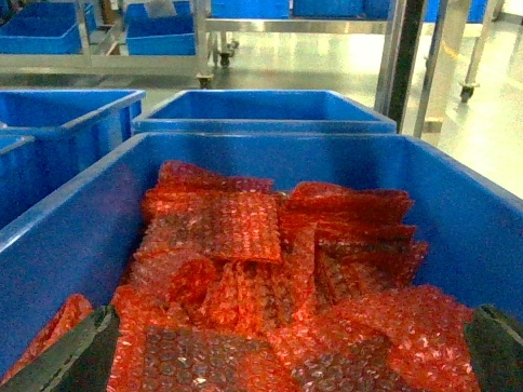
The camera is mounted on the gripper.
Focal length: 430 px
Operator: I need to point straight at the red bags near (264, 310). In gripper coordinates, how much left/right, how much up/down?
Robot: Left by 0.1cm; down by 16.0cm.
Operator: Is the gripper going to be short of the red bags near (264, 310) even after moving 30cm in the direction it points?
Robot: No.
